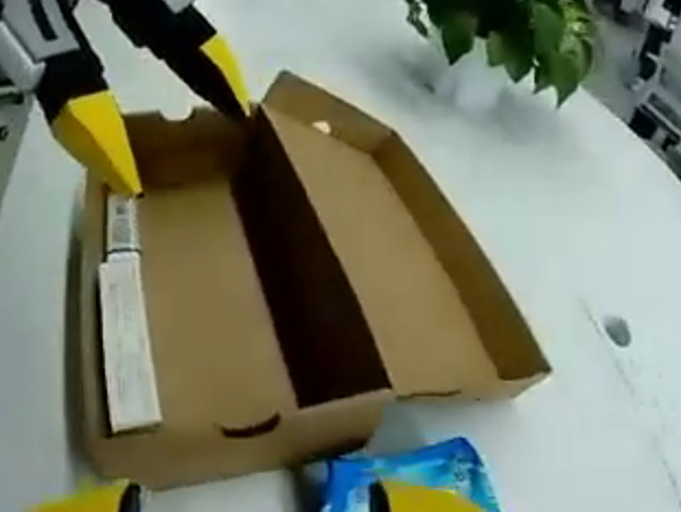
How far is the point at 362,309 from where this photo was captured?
261 millimetres

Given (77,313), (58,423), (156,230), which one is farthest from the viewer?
(156,230)

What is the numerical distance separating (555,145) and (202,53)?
0.661m

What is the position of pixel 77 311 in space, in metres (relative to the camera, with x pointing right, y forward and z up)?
(-0.201, 0.313, -0.042)

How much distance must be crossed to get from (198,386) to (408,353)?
0.143 m

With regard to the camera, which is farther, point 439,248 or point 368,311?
point 439,248

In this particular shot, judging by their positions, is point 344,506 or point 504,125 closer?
point 344,506

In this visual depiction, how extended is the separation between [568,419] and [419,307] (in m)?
0.174

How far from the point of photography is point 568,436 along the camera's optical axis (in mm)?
331

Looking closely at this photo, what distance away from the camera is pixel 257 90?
609 millimetres

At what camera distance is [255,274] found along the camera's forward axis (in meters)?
0.375

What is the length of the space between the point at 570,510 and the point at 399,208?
0.311m

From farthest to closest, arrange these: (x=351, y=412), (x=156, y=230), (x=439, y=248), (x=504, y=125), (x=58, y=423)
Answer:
(x=504, y=125)
(x=439, y=248)
(x=156, y=230)
(x=58, y=423)
(x=351, y=412)

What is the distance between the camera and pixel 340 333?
11.14 inches

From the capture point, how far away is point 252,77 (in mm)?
637

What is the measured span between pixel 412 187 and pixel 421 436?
246 mm

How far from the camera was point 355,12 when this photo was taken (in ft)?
3.313

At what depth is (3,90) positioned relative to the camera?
5.838 ft

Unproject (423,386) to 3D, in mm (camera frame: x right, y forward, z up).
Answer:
(49, 251, -72)

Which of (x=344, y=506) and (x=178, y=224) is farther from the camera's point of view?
(x=178, y=224)

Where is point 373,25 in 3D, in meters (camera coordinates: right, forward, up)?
(0.092, 0.948, 0.518)

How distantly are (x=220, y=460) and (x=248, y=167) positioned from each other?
0.287 m

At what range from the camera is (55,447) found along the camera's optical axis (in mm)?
238
